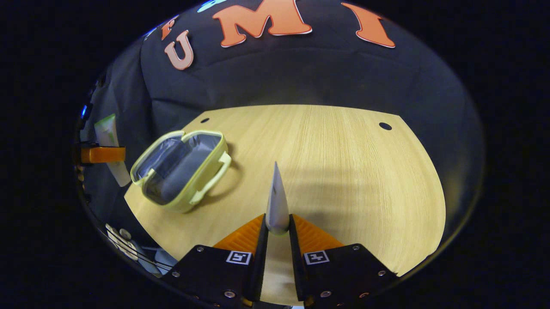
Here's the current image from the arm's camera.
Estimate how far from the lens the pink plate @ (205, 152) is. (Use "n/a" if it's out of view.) n/a
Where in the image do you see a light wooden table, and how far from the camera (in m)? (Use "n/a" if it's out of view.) (343, 171), 0.298 m
